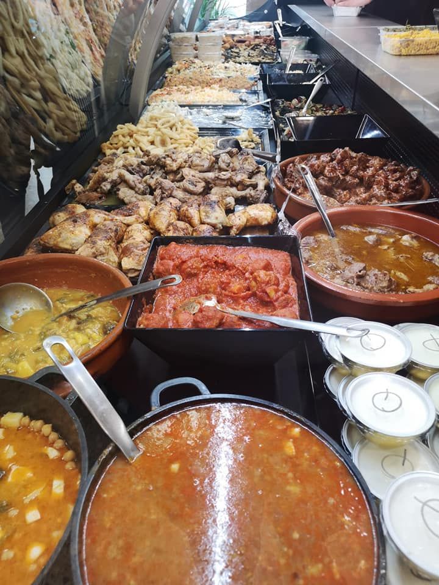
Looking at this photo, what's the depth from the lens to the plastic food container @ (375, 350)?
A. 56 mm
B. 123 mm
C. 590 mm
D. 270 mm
C.
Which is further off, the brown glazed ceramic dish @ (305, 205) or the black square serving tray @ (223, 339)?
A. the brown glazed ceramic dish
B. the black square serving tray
A.
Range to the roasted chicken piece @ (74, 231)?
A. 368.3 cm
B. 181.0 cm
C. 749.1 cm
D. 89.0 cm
D.
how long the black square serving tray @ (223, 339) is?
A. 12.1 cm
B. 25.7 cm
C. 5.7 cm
B.
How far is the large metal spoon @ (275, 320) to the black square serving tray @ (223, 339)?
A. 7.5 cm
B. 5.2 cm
A.
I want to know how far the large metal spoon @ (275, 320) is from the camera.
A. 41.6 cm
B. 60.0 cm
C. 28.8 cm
B.
